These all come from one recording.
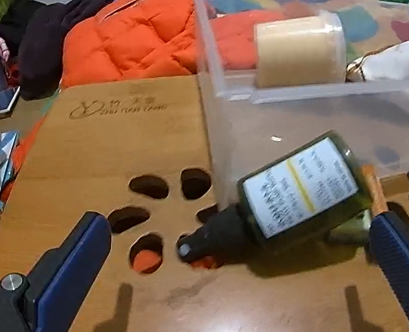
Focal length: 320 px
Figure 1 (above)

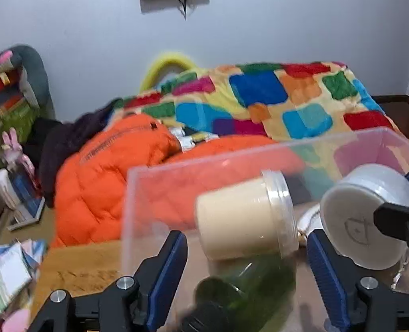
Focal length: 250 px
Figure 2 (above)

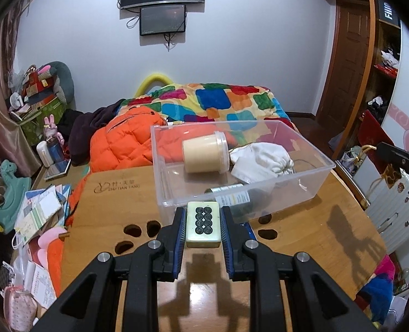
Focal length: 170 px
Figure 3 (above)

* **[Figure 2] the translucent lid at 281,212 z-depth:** 15.1 cm
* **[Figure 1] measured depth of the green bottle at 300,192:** 12.4 cm
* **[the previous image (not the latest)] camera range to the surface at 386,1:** 120.9 cm
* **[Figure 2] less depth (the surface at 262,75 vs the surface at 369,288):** the surface at 369,288
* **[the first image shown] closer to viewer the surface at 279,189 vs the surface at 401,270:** the surface at 401,270
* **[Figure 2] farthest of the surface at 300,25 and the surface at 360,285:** the surface at 300,25
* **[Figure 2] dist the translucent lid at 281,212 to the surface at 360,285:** 8.8 cm
